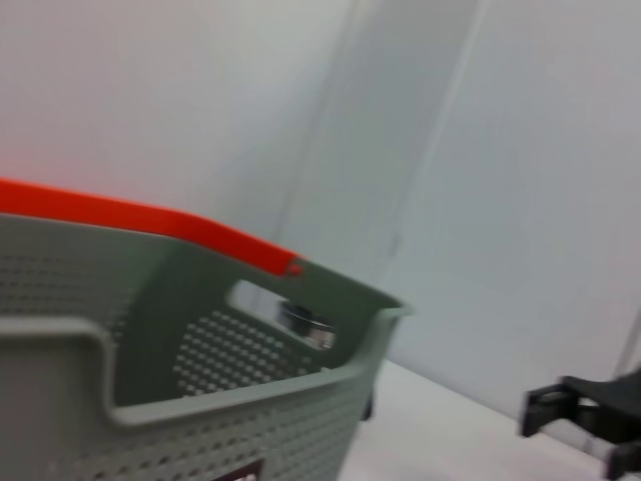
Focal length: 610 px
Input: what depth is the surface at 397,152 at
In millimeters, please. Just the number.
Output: 903
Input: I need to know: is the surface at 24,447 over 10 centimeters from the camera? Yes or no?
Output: yes
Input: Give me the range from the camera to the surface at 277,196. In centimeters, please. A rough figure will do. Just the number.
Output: 70
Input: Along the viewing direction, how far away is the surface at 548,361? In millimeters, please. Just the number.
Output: 900
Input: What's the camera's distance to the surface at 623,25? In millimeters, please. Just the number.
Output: 872
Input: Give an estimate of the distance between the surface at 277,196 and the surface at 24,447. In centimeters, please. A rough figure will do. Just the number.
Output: 52
